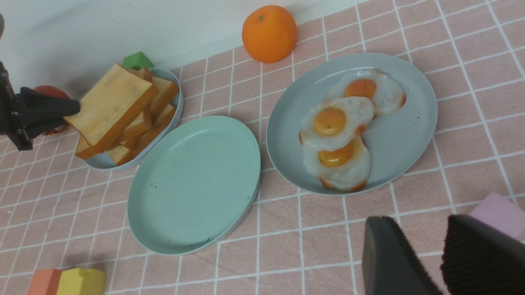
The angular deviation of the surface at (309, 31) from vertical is 90 degrees.
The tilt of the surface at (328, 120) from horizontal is 4 degrees.
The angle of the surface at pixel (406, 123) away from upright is 89 degrees.
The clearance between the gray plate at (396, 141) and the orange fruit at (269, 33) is 0.06 metres.
